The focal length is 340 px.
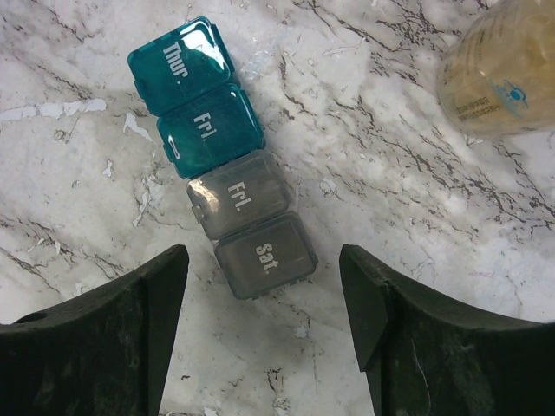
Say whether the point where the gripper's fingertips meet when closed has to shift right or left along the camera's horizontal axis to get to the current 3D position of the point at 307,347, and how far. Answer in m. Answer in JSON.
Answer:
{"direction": "right", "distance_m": 0.021}

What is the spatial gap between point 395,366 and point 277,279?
0.067 m

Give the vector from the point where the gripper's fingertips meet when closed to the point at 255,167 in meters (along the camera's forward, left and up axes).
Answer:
(-0.009, 0.003, 0.035)

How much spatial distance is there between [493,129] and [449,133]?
0.024 m

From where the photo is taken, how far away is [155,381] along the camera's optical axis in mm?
108

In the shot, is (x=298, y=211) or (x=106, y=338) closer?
(x=106, y=338)

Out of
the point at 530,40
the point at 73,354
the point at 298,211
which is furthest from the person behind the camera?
the point at 298,211

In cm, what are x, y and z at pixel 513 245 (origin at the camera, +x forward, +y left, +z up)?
(15.5, -10.8, -1.7)

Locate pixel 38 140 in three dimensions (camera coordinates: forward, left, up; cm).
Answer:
(17.0, 12.1, 3.5)

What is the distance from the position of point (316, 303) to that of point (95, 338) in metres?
0.112

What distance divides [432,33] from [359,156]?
0.062 metres

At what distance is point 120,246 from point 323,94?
0.409ft

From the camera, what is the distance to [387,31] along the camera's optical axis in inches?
5.91

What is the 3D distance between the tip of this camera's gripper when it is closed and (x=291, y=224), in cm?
1.9

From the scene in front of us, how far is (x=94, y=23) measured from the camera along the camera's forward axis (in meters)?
0.161

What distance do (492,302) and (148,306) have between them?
0.151 metres

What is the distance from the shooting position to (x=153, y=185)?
168 mm

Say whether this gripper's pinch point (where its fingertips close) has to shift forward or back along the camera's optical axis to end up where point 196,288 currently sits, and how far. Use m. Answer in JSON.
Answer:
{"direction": "forward", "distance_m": 0.022}

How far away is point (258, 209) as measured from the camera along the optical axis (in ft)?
0.464

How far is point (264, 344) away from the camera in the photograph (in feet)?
0.563

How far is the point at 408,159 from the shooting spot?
6.11 inches

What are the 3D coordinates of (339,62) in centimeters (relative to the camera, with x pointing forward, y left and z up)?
(15.3, -2.7, 6.6)

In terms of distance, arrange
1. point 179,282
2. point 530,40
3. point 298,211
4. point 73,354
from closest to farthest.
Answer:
point 73,354
point 530,40
point 179,282
point 298,211

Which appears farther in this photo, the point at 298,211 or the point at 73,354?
the point at 298,211

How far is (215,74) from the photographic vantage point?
0.136 meters

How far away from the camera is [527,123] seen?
0.111 metres

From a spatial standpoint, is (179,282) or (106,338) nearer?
(106,338)
